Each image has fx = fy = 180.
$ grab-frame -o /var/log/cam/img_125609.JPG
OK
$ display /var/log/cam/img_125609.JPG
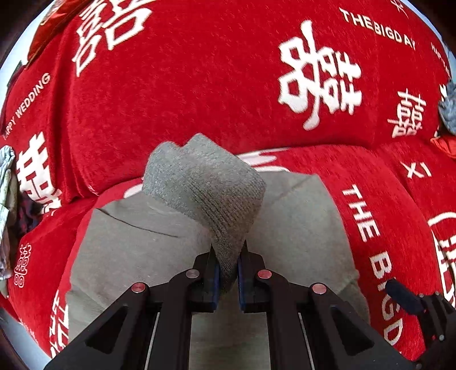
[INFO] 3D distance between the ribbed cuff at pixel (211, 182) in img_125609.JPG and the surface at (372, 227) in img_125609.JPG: 22.5 centimetres.
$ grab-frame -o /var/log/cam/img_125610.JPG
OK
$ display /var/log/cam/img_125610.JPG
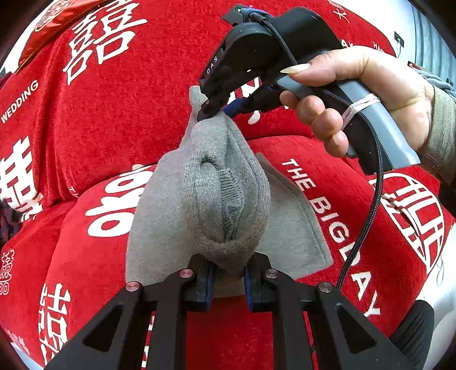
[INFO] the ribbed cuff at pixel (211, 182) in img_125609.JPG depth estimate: 9.6 centimetres.
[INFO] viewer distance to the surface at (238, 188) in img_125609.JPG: 10.2 centimetres.
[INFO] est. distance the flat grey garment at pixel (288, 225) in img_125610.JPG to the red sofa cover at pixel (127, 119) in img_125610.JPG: 36.8 centimetres.
